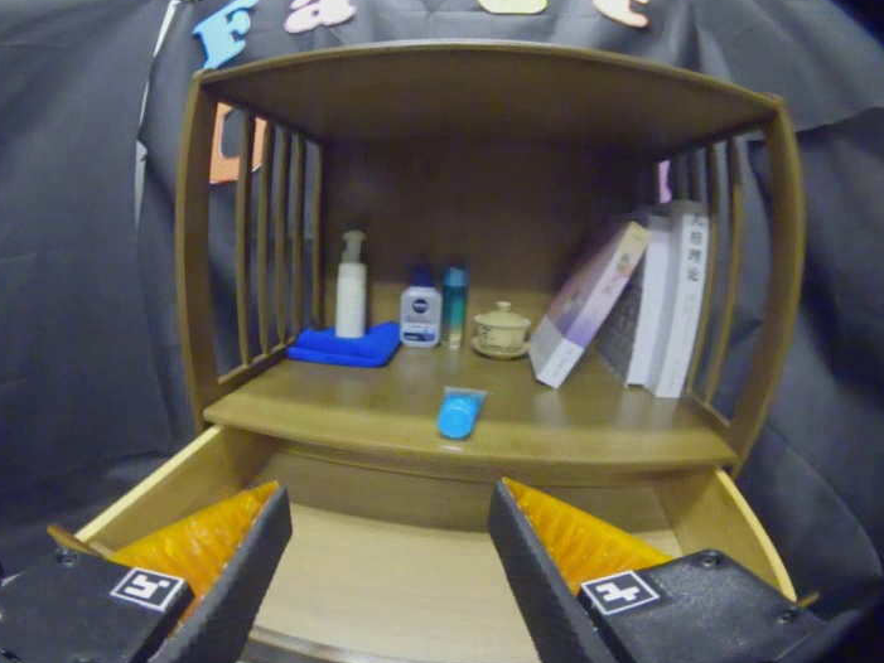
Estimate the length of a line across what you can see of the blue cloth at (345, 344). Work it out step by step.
True span: about 15.1 cm
Edge pixels: (294, 344), (399, 344)
Span in the image = 399 - 294 = 105 px
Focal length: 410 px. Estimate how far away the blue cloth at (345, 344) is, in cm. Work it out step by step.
Depth = focal length * true span / span in the image = 410 * 15.1 / 105 = 59.0 cm
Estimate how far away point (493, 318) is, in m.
0.578
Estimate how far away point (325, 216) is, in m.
0.645
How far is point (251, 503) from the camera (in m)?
0.123
